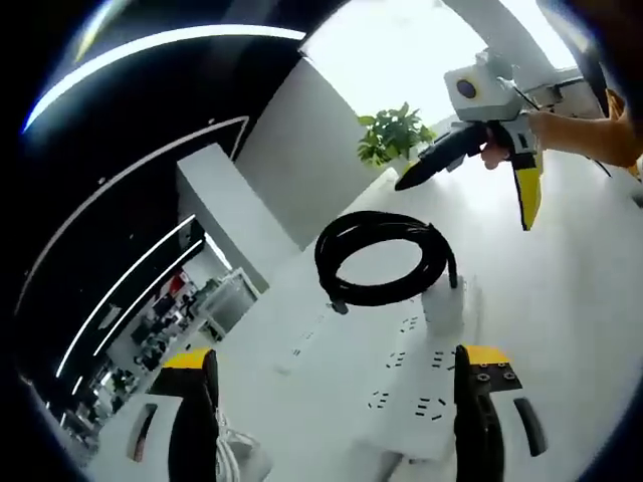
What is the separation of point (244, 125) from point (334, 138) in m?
1.58

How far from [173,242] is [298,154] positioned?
12.647 feet

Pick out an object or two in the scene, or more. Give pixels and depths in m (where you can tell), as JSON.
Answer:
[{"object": "potted plant", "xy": [394, 136], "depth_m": 0.755}, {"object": "white power strip", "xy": [412, 394]}, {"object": "white desk", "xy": [563, 301]}, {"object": "white charger", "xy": [442, 304], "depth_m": 0.160}]

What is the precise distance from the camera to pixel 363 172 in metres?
2.45

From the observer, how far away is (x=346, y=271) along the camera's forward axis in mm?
525

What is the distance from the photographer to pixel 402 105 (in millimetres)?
715

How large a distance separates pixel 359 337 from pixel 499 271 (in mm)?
216

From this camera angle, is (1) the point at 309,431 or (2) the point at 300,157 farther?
(2) the point at 300,157

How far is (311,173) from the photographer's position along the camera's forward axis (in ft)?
9.22

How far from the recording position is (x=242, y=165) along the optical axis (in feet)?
11.05

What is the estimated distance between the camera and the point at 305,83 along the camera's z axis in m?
1.98

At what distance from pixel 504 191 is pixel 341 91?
235.2cm

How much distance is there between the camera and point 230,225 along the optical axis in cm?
272.2

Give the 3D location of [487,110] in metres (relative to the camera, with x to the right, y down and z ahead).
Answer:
(0.159, -0.145, 0.134)

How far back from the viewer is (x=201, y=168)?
2.50m

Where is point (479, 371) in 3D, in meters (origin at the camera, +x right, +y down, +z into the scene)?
(0.066, 0.053, 0.067)

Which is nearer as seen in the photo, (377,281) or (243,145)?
(377,281)

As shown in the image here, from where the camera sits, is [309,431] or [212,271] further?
[212,271]
